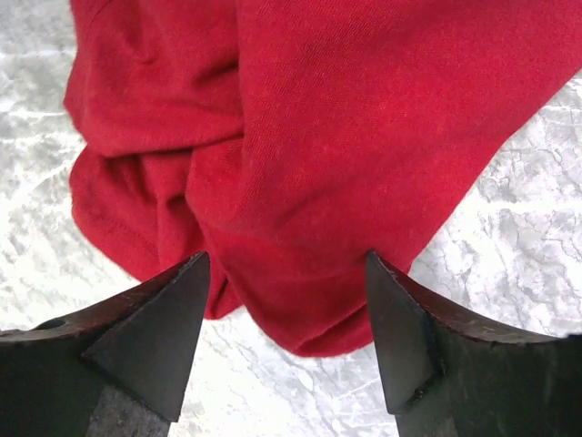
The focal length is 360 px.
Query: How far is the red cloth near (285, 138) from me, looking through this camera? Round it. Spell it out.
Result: eleven centimetres
